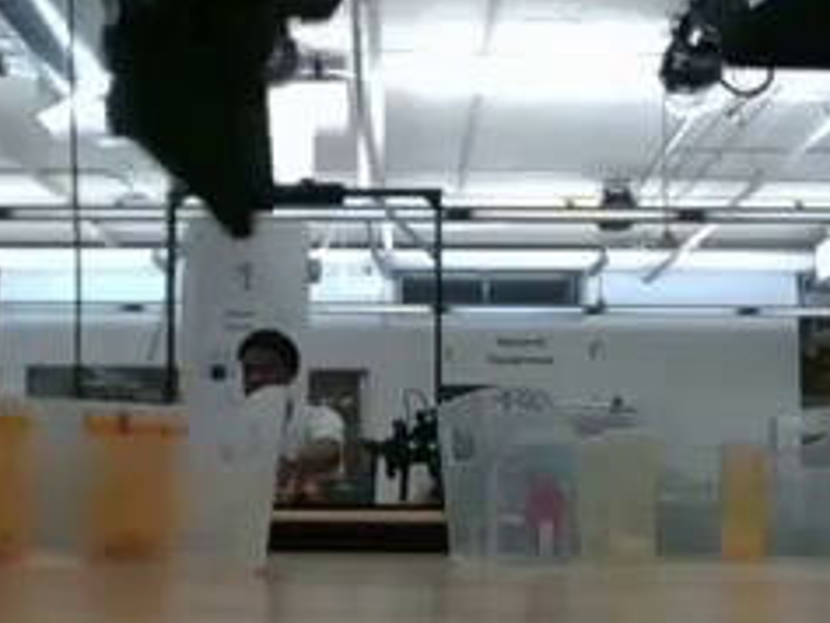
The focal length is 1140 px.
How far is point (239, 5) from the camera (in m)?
0.440
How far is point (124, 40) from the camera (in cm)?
49.4
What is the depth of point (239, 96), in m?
0.458
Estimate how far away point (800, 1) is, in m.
0.467
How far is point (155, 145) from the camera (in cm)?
51.1
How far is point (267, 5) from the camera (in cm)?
44.4
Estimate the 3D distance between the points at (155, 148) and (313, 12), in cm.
9.8
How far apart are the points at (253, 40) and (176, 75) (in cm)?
3.5
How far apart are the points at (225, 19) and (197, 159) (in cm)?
9.1
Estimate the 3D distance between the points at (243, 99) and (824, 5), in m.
0.238
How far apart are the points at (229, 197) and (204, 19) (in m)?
0.097
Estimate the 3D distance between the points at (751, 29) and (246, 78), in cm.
21.0
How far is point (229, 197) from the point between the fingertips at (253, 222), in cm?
3.0
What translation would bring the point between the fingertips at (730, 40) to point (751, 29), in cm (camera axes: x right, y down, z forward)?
0.0, 0.5, -3.0
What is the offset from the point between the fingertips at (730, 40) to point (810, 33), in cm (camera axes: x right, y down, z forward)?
2.1, 0.9, -4.0
